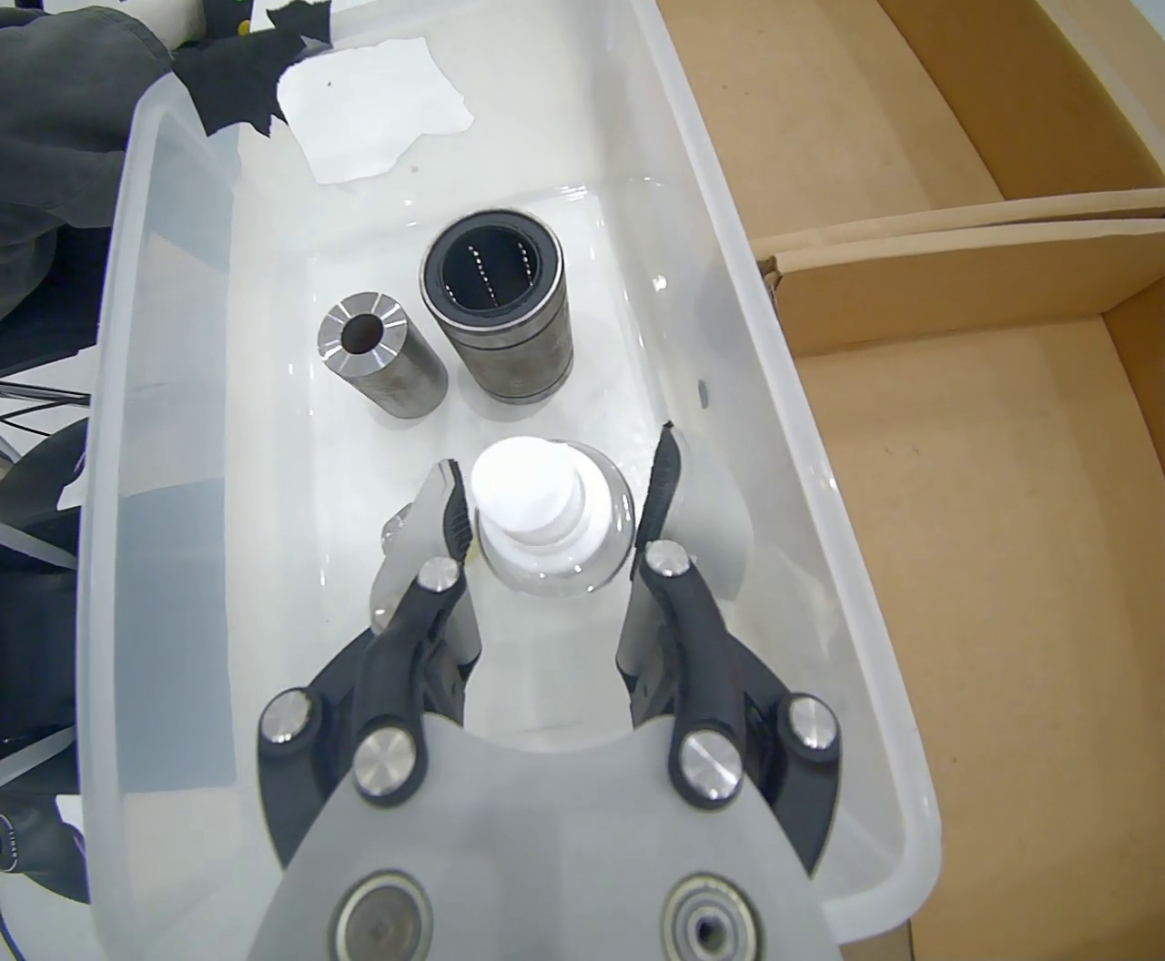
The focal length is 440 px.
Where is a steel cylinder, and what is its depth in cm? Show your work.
Position in the image: (387, 362)
Endpoints: (339, 303), (423, 415)
Size in pixels = sqrt((423 - 339)^2 + (415 - 303)^2) = 140 px
Real size: about 5.9 cm
Distance = focal length * real size / size in pixels = 440 * 5.9 / 140 = 18.5 cm
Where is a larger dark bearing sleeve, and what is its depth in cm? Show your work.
Position in the image: (508, 319)
Endpoints: (433, 314), (567, 299)
Size in pixels = sqrt((567 - 433)^2 + (314 - 299)^2) = 135 px
Real size: about 4.7 cm
Distance = focal length * real size / size in pixels = 440 * 4.7 / 135 = 15.3 cm
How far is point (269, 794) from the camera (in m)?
0.060
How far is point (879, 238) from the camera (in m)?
0.143
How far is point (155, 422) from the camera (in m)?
0.134
